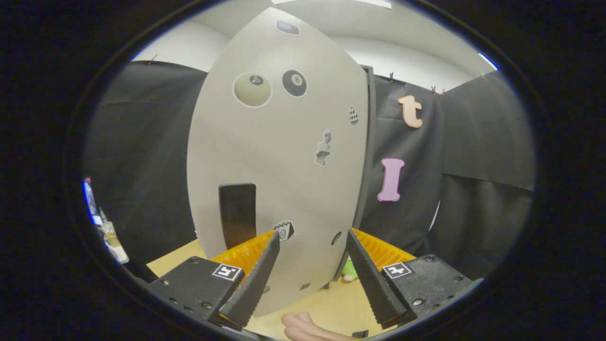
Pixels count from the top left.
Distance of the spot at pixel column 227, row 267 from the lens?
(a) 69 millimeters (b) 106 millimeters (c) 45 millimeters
a
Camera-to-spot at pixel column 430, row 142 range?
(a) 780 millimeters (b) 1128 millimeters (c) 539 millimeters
a
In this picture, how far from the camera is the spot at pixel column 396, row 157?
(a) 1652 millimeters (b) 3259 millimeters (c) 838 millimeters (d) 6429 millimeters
c
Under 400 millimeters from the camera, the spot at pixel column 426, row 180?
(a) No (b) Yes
a
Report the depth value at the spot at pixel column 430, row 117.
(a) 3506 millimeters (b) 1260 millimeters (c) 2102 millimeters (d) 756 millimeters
d
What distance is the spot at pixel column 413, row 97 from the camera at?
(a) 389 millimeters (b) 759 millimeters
b
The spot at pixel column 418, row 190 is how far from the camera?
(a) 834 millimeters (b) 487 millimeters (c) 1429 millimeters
a
